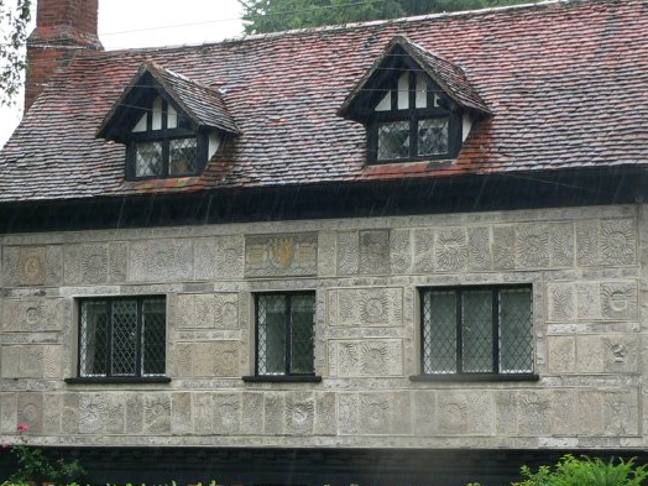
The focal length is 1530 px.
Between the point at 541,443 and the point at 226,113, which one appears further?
the point at 226,113

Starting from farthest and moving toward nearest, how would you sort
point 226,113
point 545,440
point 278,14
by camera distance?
point 278,14 > point 226,113 > point 545,440

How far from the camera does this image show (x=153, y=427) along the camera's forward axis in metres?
24.9

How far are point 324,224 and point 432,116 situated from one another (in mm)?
2382

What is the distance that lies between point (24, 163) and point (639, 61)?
10.8 meters

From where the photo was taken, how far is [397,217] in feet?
77.9

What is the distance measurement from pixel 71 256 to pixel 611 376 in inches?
371

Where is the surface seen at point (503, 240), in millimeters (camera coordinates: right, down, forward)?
(2695, -35, 23006)

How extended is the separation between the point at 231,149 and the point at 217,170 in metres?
0.63

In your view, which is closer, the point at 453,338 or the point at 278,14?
the point at 453,338

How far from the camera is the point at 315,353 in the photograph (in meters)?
23.9

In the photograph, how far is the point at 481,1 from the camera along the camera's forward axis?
164 ft

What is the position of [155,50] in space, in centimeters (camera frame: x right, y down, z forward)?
(-324, -370, 2954)

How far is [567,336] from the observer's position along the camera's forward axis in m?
22.3

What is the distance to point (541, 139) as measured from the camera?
23.2 m

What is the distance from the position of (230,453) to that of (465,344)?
421 centimetres

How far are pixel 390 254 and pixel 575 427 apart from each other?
395 cm

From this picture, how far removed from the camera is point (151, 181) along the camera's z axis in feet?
83.8

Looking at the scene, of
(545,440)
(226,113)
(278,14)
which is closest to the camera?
(545,440)

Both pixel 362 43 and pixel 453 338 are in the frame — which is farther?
pixel 362 43

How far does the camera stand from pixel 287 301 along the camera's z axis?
24.5 metres

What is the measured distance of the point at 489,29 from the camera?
26.7 meters

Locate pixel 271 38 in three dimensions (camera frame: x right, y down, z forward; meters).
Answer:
(-0.98, -3.80, 28.76)
